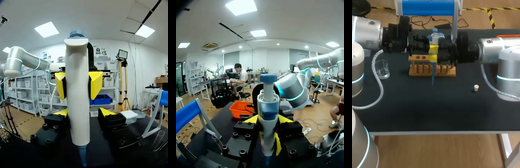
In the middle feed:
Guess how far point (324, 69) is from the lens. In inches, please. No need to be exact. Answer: Its depth is about 154 inches.
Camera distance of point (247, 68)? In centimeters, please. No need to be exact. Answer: That's 554 centimeters.
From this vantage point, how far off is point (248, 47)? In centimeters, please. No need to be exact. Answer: 463 centimeters.
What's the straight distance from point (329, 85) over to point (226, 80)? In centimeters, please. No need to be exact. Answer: Just about 548 centimeters.
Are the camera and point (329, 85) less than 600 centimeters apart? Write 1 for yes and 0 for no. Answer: 1
